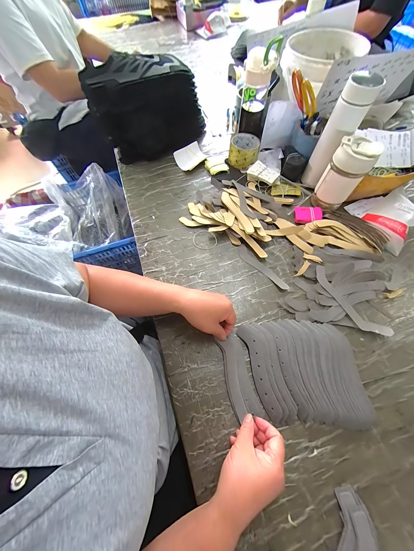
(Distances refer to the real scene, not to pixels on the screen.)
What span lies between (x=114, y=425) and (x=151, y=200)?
1.700 ft

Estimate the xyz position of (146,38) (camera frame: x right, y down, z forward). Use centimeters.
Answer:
(-31.6, -124.0, 100.0)

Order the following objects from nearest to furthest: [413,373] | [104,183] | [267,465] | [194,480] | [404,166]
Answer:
1. [267,465]
2. [194,480]
3. [413,373]
4. [404,166]
5. [104,183]

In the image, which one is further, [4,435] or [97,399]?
[97,399]

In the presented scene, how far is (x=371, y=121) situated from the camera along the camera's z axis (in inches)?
20.25

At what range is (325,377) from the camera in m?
0.333

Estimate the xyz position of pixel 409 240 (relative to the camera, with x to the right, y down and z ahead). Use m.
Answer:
(0.505, -0.087, 0.477)

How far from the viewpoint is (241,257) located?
46.7 cm

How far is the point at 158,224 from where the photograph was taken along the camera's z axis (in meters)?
0.517

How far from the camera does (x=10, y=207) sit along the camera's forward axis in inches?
31.46

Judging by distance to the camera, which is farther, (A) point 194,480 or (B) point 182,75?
(B) point 182,75

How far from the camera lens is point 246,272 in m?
0.450

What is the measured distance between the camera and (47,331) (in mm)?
192

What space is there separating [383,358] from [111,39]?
6.514 ft

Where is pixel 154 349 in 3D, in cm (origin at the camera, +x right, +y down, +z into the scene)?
(-11.3, 15.8, 40.8)

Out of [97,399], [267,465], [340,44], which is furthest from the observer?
[340,44]

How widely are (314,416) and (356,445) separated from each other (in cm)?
7.5

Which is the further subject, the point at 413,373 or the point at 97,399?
the point at 413,373

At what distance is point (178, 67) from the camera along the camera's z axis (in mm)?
505

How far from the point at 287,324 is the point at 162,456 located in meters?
0.307

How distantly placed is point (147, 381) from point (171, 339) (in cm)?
12.0

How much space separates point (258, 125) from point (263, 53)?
0.140 m

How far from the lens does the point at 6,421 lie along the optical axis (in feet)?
0.470
